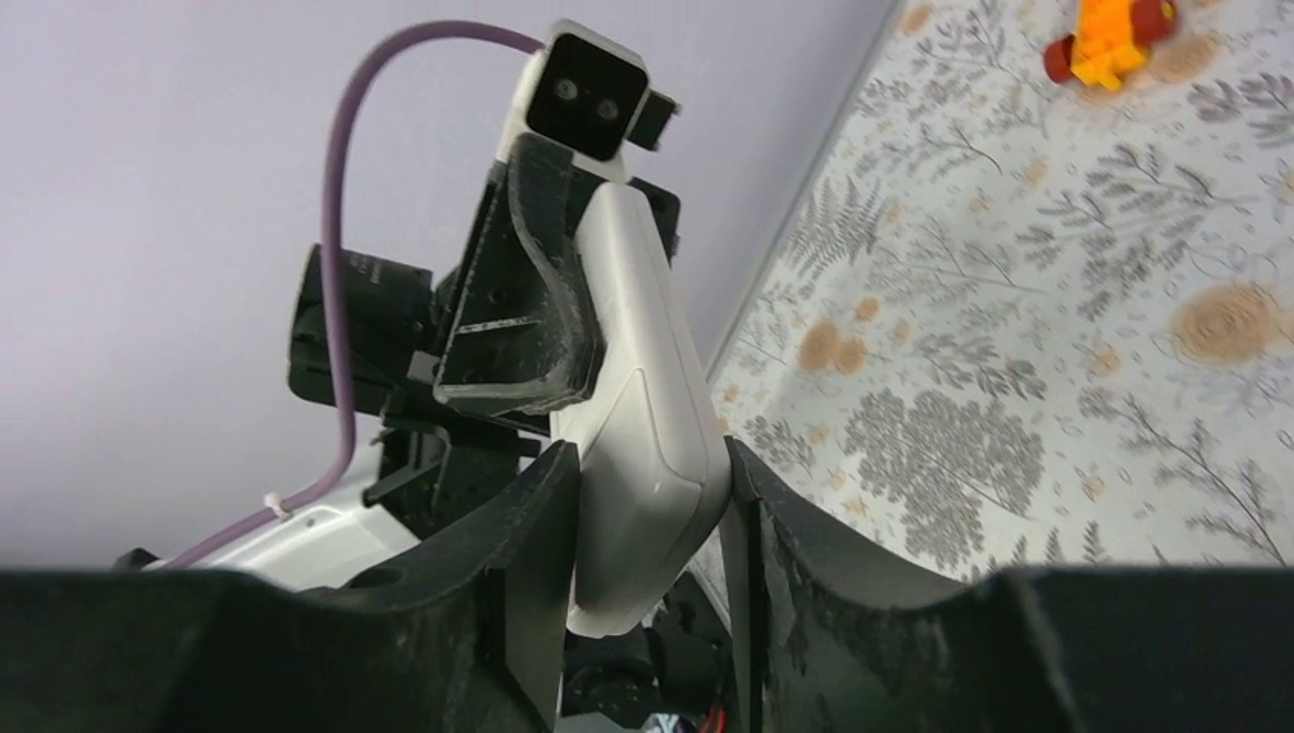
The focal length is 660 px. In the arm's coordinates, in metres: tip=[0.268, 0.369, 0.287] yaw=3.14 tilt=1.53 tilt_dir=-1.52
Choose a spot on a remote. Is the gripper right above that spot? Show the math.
Remote: at (650, 382)
Spot straight below the gripper: (1236, 628)
Offset right in the image ≈ 0.021 m, after correcting for the viewing angle (in raw pixels, the point is left of the landing spot)
Offset up in the image ≈ 0.003 m
Image right, in the arm's axes = (cos(yaw), sin(yaw)) = (cos(3.14), sin(3.14)) = (-1.000, 0.002)
Image up, in the arm's axes = (-sin(yaw), cos(yaw)) = (-0.002, -1.000)
Move = offset right × image right + offset up × image up = 0.021 × (-1.000, 0.002) + 0.003 × (-0.002, -1.000) = (-0.021, -0.003) m
Target = tip + move = (0.268, 0.369) + (-0.021, -0.003) = (0.247, 0.366) m
Distance to move = √((-0.021)² + (-0.003)²) = 0.021 m
Lined up (within 0.02 m)? 0.021 ≥ 0.02, so no
